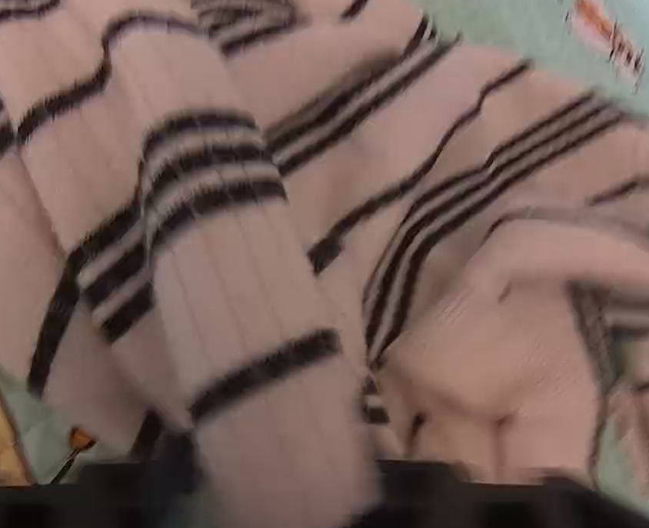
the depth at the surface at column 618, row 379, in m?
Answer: 0.304 meters
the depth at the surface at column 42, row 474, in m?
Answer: 0.161 meters
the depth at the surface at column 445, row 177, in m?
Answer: 0.224 meters
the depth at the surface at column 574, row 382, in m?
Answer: 0.200 meters
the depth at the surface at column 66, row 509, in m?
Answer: 0.077 meters
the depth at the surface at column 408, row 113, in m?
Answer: 0.226 meters
